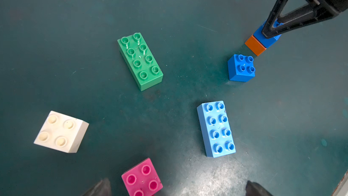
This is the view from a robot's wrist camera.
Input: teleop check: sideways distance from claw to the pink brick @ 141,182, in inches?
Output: The off-center distance of the pink brick @ 141,182 from the gripper centerline is 1.5 in to the left.
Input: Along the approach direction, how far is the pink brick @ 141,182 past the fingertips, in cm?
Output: Ignoring sideways offset, the pink brick @ 141,182 is ahead of the fingertips along the approach axis by 3.5 cm.
